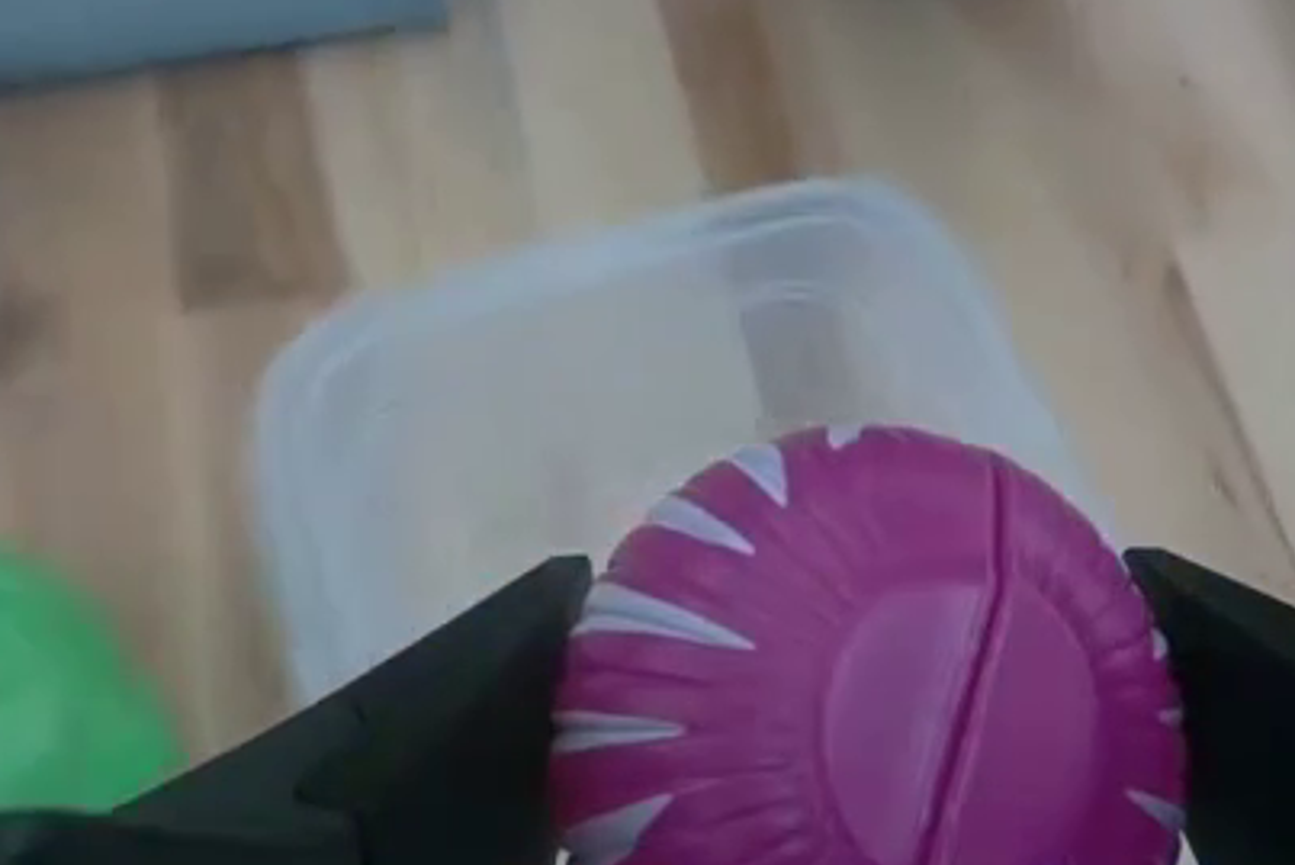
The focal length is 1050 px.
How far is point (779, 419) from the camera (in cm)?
26.3
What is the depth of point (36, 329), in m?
0.236
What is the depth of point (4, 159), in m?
0.248
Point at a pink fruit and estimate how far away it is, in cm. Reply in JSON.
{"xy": [872, 744], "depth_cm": 7.7}
